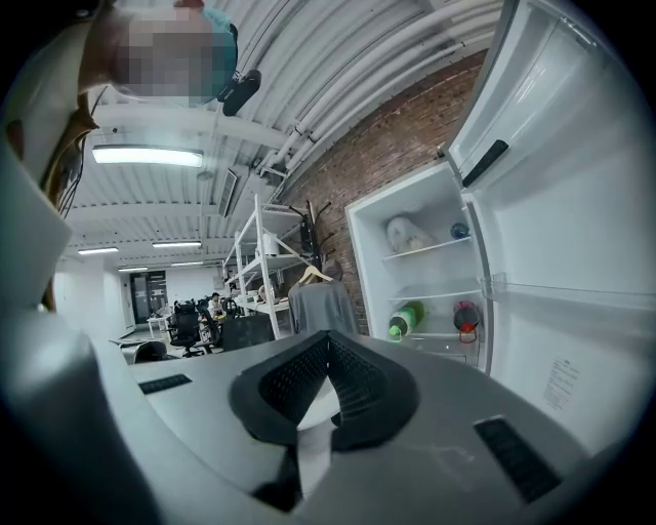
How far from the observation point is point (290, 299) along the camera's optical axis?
1075 mm

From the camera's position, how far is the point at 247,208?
2.399 meters

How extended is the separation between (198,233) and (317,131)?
11.796 ft

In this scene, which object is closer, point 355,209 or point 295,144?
point 355,209

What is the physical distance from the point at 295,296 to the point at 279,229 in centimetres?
102.0

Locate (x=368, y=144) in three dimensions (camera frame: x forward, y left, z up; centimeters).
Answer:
(115.6, -34.9, 100.9)

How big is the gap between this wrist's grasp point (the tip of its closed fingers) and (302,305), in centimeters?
96.9

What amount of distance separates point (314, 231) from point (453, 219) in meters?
0.858

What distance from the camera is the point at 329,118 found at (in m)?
1.090

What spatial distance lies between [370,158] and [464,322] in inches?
51.80

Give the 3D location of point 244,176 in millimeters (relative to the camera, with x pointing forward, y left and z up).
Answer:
(1776, 1120, 1094)

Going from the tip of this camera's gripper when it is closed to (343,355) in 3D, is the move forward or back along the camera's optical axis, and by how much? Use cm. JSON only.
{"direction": "back", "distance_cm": 1.9}

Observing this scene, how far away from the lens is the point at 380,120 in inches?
40.86

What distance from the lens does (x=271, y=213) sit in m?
1.381

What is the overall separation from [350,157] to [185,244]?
3938 mm

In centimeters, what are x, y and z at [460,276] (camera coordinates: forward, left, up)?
(68.7, -71.4, -9.4)

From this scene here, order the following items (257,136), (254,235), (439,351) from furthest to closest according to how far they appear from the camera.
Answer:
(254,235) > (257,136) > (439,351)

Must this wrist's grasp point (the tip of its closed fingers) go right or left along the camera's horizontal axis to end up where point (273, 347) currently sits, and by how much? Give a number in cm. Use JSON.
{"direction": "left", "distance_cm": 2.6}

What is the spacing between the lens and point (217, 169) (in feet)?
5.583

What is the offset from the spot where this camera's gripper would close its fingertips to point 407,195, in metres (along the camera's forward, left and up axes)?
(0.441, -0.317, 0.304)

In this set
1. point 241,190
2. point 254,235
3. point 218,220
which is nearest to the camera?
point 254,235

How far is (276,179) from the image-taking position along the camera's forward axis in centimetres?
192.4

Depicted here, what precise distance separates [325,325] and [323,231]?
3.356ft

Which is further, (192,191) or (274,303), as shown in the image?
(192,191)

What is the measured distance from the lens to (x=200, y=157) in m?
1.051

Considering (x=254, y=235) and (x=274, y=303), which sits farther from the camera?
(x=254, y=235)

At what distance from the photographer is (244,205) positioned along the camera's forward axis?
2291 mm
